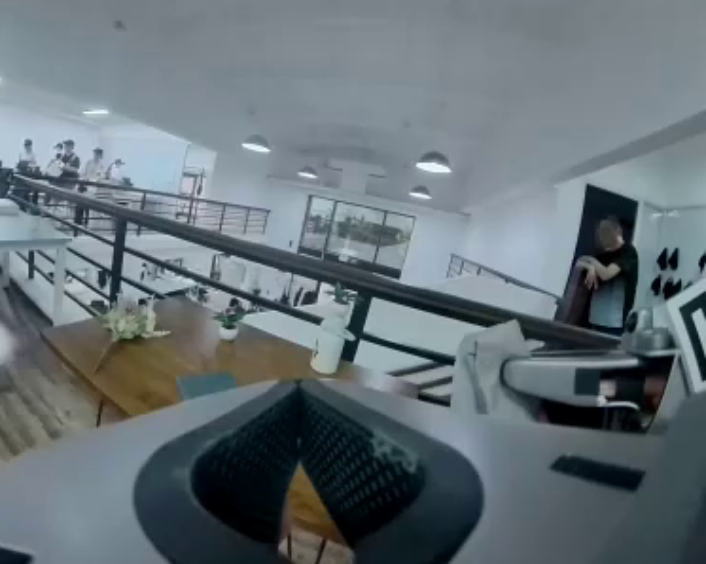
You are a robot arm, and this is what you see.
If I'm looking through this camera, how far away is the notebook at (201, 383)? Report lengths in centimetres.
The camera is 59.9 centimetres from the notebook at (201, 383).
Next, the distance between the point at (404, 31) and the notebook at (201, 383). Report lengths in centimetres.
Just about 371.1 centimetres.
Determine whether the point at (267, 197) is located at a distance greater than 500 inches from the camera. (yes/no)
No.
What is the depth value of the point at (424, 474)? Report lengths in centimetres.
It's about 6.2 centimetres away.
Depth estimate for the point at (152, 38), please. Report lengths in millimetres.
Its depth is about 2321 millimetres.
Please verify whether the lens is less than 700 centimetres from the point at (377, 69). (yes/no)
Yes.
